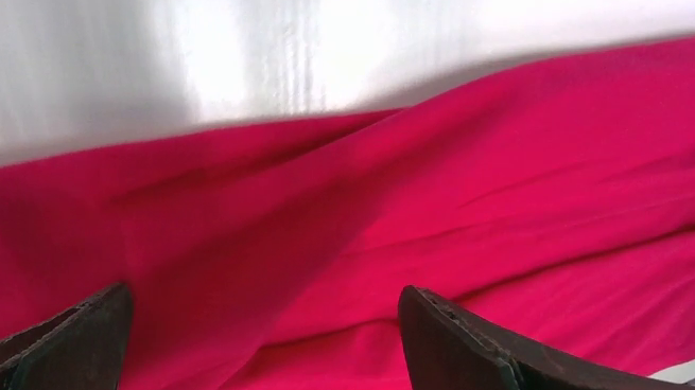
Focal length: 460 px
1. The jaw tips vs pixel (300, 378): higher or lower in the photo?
higher
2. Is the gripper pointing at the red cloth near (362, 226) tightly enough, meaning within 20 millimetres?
no
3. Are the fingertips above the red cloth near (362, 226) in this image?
no
